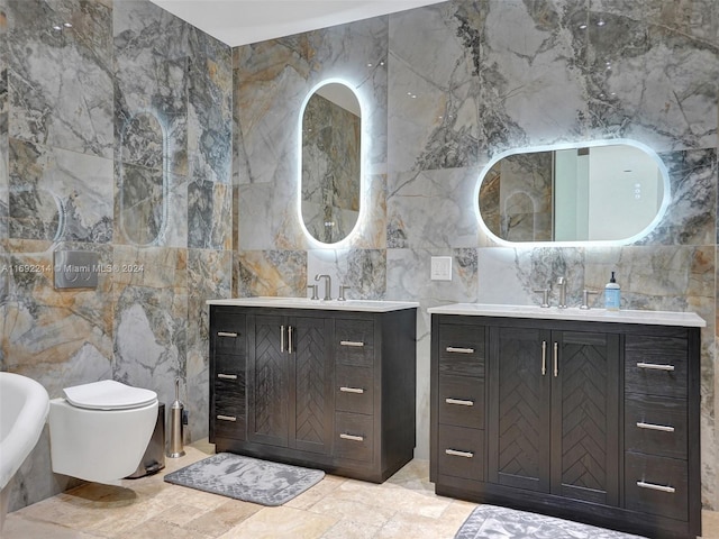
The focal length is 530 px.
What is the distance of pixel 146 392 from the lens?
2.74 meters

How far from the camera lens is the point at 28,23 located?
2.58 meters

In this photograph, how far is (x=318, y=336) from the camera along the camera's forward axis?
3006 mm

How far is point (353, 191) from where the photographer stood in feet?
11.4

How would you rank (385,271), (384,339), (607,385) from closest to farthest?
(607,385)
(384,339)
(385,271)

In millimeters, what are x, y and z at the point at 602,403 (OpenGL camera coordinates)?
(1080, -596, -2361)

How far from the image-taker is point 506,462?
2549 millimetres

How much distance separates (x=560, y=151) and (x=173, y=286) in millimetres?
2498

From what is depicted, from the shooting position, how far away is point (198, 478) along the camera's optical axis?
9.50ft

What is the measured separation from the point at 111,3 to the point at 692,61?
3.13 m

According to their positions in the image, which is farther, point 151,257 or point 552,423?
point 151,257

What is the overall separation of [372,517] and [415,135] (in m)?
2.18

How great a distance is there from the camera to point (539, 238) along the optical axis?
9.71 ft

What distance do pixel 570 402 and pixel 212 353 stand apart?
6.90 ft

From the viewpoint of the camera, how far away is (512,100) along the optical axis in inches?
120

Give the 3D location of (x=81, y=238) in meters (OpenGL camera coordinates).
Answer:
(-1.49, 0.17, -2.86)

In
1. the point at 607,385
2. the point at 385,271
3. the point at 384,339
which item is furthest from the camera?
the point at 385,271

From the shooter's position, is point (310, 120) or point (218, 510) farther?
point (310, 120)

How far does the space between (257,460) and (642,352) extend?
217cm

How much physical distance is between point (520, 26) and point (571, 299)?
1573 millimetres

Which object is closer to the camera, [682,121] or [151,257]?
[682,121]

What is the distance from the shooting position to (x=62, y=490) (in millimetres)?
2746

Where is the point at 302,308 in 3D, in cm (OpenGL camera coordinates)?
(-32, -22, -303)
